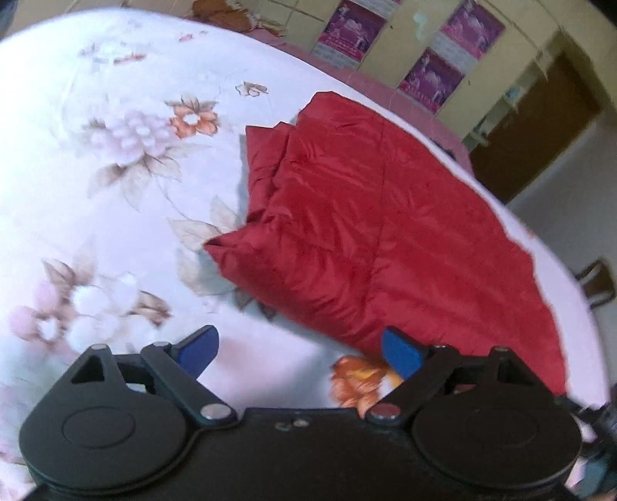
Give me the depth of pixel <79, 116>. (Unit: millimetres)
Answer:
180
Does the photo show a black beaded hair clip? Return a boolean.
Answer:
false
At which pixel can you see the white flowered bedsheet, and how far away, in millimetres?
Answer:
<96, 185>, 160 mm
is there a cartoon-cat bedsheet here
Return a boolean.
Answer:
false
